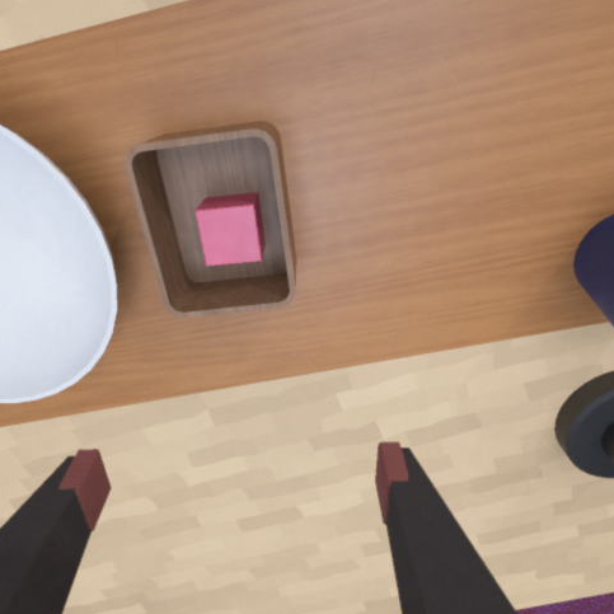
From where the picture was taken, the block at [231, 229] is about 255 millimeters away.
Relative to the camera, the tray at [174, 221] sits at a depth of 285 millimeters.
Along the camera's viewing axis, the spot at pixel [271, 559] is 427 millimeters out.
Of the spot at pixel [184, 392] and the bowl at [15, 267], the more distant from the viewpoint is the spot at pixel [184, 392].
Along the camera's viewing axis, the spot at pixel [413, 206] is 286 millimeters out.
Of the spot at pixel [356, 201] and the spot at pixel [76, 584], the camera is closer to the spot at pixel [356, 201].
